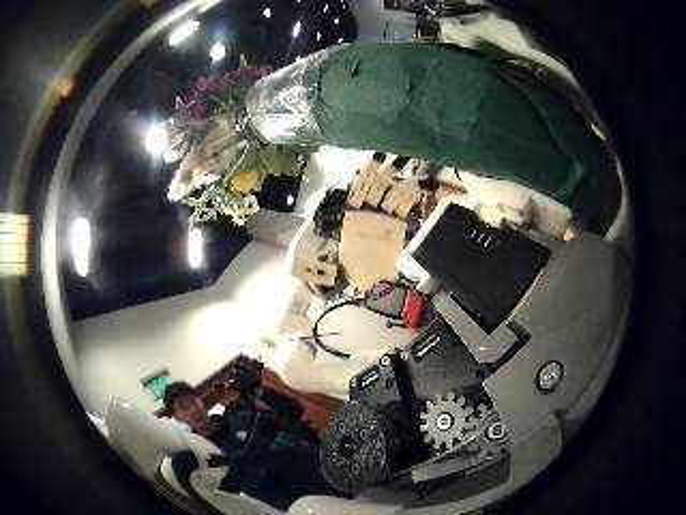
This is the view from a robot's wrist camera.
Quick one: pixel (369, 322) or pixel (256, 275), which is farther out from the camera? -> It would be pixel (256, 275).
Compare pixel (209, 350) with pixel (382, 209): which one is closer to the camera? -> Pixel (382, 209).
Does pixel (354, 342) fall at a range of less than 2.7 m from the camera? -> yes
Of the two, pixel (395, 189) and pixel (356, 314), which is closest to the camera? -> Pixel (395, 189) is nearer the lens.
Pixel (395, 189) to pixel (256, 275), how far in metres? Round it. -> Estimated: 2.9 m.
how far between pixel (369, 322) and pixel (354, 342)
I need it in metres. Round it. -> approx 0.3 m
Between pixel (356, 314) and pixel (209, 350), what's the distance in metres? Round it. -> Roughly 1.9 m.
